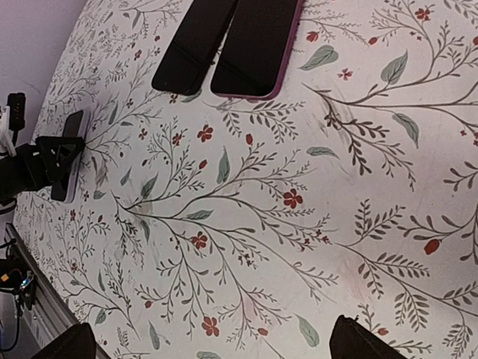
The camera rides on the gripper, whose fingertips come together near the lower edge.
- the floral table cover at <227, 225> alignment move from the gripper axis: 1.4 cm to the right / 3.2 cm down.
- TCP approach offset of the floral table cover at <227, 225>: 13.4 cm.
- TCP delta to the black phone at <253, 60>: 3.8 cm to the right / 9.4 cm up / 19.4 cm forward.
